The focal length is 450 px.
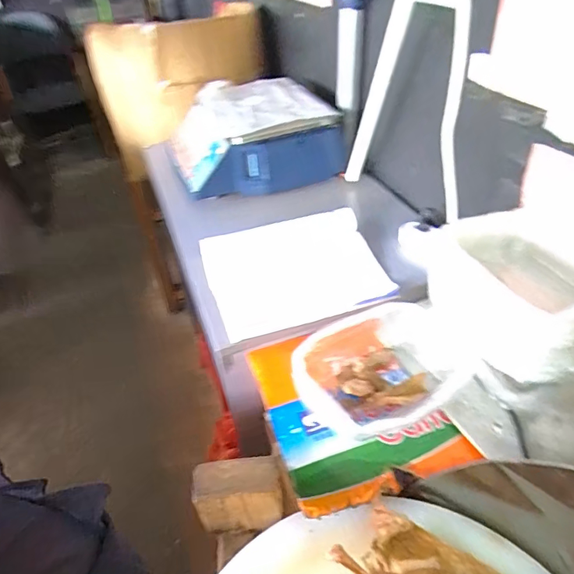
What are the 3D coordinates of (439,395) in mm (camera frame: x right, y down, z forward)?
(195, 139, 577)

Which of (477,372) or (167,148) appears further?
(167,148)

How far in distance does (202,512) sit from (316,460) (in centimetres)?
15.4

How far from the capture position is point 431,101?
978 millimetres

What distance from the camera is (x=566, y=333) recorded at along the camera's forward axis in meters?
0.524

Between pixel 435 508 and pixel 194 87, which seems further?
pixel 194 87

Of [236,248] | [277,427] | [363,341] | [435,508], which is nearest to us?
[435,508]

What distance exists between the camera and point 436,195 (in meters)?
1.063

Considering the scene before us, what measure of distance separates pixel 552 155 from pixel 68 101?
2.326 meters

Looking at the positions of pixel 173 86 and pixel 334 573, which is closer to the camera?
pixel 334 573

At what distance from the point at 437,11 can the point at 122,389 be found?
4.946ft

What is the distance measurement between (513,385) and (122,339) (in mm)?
1621

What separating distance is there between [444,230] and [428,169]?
0.395 meters

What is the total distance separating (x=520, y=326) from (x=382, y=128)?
0.613 meters

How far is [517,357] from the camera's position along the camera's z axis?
22.57 inches

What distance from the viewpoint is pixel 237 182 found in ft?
3.395

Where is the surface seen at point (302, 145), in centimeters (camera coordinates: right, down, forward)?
(3.5, -31.6, 101.1)

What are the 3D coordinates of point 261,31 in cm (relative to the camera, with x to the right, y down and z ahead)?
(-8.3, -83.6, 147.8)

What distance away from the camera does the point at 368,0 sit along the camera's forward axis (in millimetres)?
999

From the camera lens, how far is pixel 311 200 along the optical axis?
109.6 cm

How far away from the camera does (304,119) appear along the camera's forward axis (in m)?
0.984

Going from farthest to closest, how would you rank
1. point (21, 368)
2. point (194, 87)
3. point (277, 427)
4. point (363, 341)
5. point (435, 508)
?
1. point (21, 368)
2. point (194, 87)
3. point (363, 341)
4. point (277, 427)
5. point (435, 508)

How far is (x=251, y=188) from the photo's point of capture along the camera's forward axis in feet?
3.467
